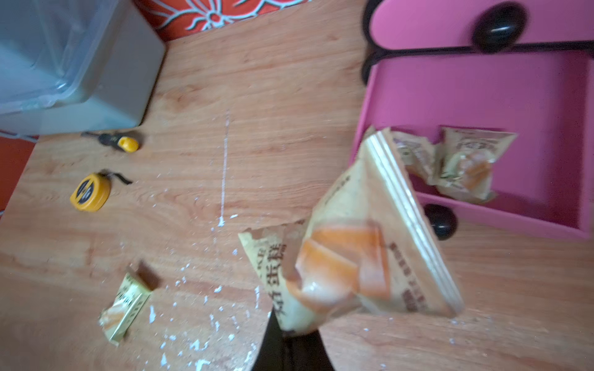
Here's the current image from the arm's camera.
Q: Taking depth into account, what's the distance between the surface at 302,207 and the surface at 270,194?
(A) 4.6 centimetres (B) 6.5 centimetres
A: A
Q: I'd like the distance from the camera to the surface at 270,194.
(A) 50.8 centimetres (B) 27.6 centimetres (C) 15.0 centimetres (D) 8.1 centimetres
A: B
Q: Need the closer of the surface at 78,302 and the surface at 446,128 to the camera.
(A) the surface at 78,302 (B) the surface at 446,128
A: B
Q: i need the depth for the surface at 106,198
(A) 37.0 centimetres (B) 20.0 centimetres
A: A
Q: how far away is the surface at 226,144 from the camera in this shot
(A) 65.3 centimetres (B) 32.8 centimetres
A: B
